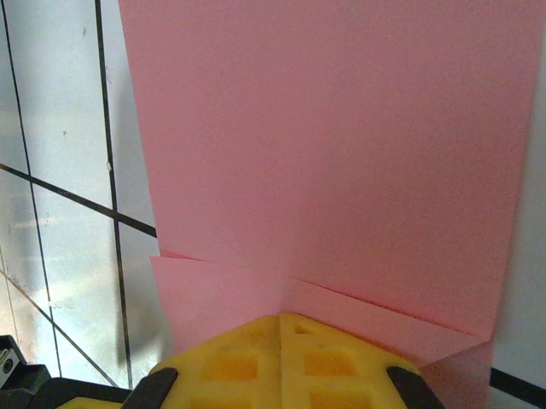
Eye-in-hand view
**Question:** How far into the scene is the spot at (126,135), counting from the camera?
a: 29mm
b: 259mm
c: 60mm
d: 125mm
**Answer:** d

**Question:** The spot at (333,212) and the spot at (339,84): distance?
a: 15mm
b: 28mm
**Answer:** b

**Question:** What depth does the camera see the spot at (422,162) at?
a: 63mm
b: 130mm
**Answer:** a

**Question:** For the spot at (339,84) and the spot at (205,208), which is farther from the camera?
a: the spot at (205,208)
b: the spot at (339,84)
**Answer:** a

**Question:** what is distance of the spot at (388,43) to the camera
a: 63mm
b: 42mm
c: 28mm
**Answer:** a

